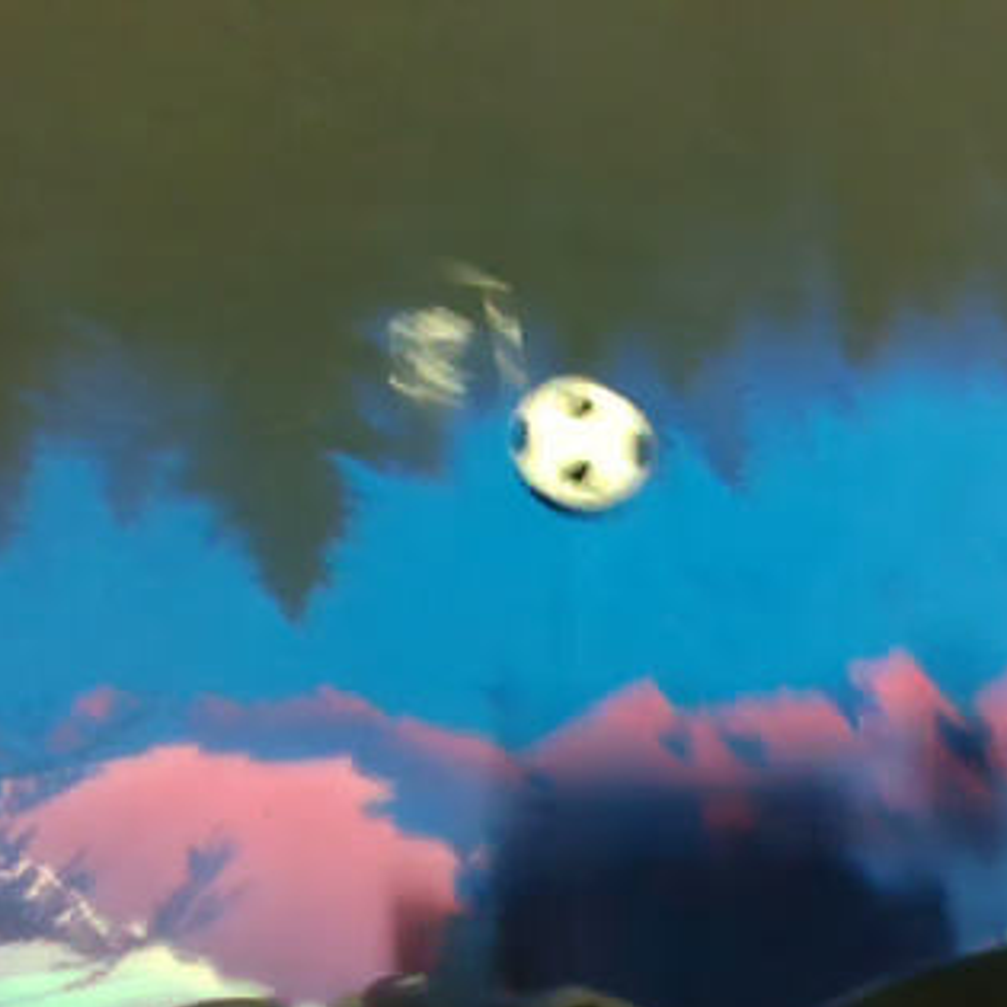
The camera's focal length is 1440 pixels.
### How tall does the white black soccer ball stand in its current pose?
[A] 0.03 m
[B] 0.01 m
A

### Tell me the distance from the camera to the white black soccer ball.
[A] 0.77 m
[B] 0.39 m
B

